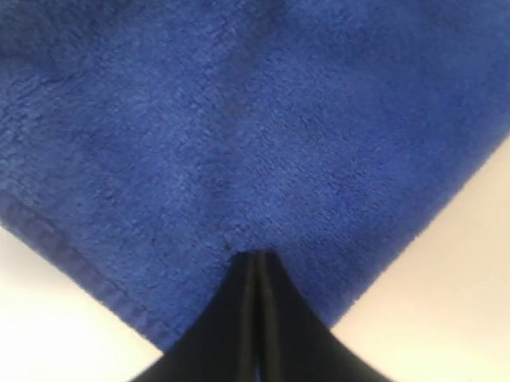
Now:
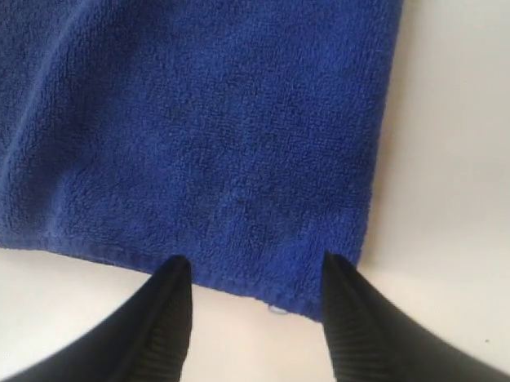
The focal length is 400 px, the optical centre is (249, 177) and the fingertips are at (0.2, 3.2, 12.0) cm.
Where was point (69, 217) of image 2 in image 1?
out of view
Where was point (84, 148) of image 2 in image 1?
[72, 53]
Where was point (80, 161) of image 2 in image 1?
[51, 64]
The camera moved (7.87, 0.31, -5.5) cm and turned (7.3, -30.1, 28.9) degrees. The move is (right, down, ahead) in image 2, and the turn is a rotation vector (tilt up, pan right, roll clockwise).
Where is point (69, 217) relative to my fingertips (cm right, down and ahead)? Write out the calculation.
In image 1: out of view, so can't triangulate
Depth by eye ≈ 17.9 cm
Right of the camera = (x - centre x) * depth / focal length = (69 - 249) * 17.9 / 400 = -8.1 cm
Down from the camera = (y - centre y) * depth / focal length = (217 - 177) * 17.9 / 400 = 1.8 cm
From the fingertips = (right, down, depth) - fingertips = (-8.1, 1.8, 17.9) - (0.2, 3.2, 12.0) = (-8.3, -1.4, 5.9) cm
Would the fingertips close on that exact spot? no
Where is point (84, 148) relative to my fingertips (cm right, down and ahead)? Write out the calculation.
In image 1: (72, 53)
Lens distortion: small
Corrected for the turn = (72, 53) rotated by (-7.3, 30.1, -28.9) degrees = (265, 155)
Shift in x = 265 - 84 = 181 px
Pixels from centre = 265 - 249 = 16 px
Depth = (focal length * move right - pixels from centre * move ahead) / shift = (400 * 7.87 - 16 * (-5.5)) / 181 = (3148 - (-88)) / 181 = 3236 / 181 = 17.9 cm
Right of the camera = (x - centre x) * depth / focal length = (84 - 249) * 17.9 / 400 = -7.4 cm
Down from the camera = (y - centre y) * depth / focal length = (148 - 177) * 17.9 / 400 = -1.3 cm
From the fingertips = (right, down, depth) - fingertips = (-7.4, -1.3, 17.9) - (0.2, 3.2, 12.0) = (-7.6, -4.5, 5.9) cm
Would the fingertips close on that exact spot? no
